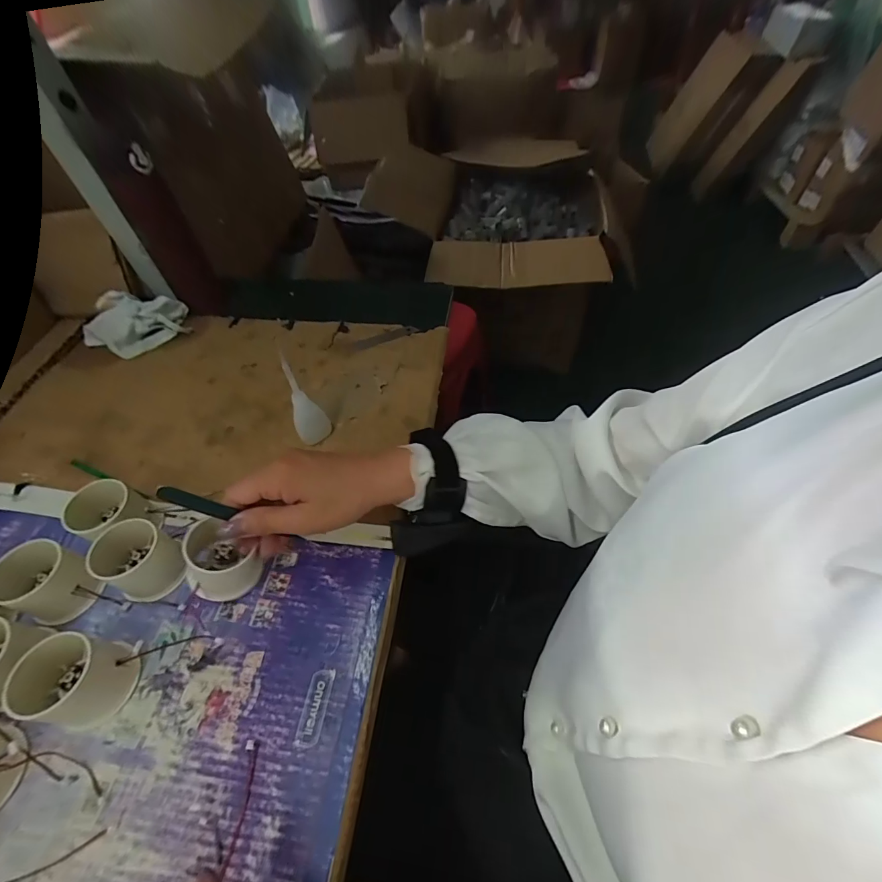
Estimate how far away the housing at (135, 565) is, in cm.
33.7
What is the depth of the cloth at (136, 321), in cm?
54.3
